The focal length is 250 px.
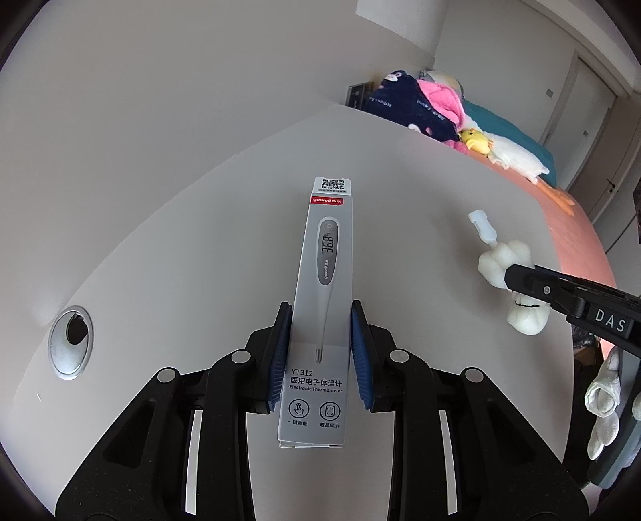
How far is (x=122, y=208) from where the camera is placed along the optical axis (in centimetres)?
16.8

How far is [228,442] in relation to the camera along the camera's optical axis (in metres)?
0.044

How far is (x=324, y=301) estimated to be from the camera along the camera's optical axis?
11.2cm

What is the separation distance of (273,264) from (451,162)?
0.359m

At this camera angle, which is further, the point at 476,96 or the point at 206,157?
the point at 476,96

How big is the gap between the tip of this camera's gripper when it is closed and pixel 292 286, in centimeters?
5.7

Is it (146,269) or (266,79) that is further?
(266,79)

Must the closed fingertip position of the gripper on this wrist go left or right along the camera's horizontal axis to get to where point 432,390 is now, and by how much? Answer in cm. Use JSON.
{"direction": "right", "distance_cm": 3.3}

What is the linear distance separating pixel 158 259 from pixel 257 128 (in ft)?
0.710

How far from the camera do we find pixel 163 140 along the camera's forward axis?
0.177m

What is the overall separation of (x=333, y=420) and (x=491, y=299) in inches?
7.84

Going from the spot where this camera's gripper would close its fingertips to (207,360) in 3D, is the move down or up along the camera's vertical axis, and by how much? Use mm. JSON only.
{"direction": "down", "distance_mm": 33}

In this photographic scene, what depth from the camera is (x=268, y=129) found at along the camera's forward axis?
1.040ft

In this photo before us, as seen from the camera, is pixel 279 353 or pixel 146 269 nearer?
pixel 279 353

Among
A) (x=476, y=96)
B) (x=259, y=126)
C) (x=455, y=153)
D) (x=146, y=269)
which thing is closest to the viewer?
(x=146, y=269)

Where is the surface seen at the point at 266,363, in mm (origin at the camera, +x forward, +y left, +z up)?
(78, 19, -37)

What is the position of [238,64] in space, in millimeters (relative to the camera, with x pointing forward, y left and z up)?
(201, 91, 209)

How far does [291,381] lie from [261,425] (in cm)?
6.0

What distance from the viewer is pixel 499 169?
3.746 ft

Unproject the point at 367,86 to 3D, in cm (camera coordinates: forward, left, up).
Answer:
(54.0, -12.1, 44.7)

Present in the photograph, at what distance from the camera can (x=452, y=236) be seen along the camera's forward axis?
9.60 inches

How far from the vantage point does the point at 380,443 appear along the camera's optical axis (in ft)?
0.387

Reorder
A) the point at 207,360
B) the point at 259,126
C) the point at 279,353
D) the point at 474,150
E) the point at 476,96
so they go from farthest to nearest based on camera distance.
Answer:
the point at 476,96
the point at 474,150
the point at 259,126
the point at 207,360
the point at 279,353

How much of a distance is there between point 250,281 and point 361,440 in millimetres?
135

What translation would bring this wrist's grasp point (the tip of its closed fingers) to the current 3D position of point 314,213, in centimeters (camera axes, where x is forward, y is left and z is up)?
(1.4, 0.4, 5.9)

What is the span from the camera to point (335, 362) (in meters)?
0.097

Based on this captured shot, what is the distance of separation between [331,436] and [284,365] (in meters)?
0.036
